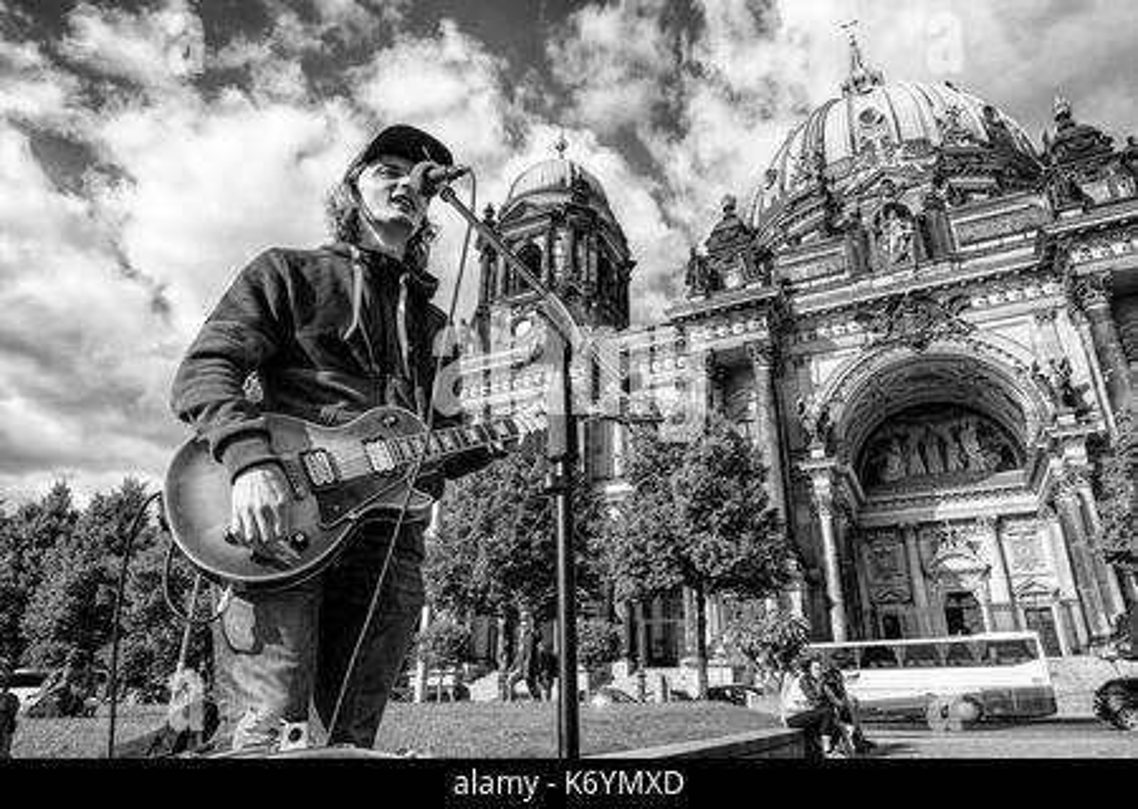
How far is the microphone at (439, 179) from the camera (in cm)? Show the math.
Edge pixels: (414, 166), (470, 172)
True size across the view ~ 23.4 cm
Size in pixels = sqrt((470 - 414)**2 + (172 - 166)**2) = 56 px
Focal length ~ 720 px
Distance from the camera = focal length * true size / size in pixels = 720 * 23.4 / 56 = 300.9 cm
